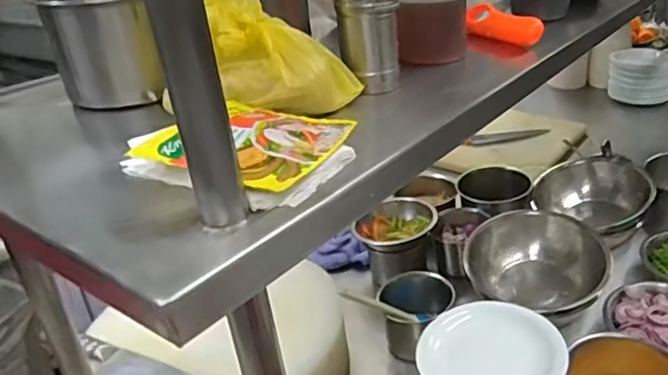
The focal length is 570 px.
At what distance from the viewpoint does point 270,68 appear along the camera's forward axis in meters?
0.418

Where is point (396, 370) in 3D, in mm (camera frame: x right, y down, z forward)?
(101, 280, 899)

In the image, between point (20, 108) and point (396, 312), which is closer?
point (20, 108)

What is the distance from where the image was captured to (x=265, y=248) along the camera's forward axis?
31.5 cm

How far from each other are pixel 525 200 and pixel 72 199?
2.612ft

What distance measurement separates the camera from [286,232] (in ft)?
1.062

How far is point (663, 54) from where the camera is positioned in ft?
5.453

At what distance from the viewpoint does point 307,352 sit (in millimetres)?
828

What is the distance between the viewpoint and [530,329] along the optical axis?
71.8 cm

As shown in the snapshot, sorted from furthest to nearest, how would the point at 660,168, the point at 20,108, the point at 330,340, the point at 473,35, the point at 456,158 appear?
the point at 456,158 > the point at 660,168 > the point at 330,340 > the point at 473,35 > the point at 20,108

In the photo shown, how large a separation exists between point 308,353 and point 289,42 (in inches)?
20.46

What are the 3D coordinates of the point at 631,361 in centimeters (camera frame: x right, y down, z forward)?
(38.2, 22.6, 69.5)

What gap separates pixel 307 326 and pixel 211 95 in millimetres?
595

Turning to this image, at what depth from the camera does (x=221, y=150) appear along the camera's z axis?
0.307 m

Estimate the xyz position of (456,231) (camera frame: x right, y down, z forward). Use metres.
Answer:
(0.239, 0.085, 1.092)

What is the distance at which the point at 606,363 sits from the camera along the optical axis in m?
0.718

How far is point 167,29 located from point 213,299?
0.426 feet

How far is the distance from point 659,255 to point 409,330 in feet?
1.483

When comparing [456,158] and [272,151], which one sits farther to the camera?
[456,158]

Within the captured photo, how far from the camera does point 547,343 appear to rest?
0.706 m

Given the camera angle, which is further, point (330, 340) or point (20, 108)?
point (330, 340)

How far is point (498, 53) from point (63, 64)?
1.324 feet

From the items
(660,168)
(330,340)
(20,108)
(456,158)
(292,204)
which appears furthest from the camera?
(456,158)
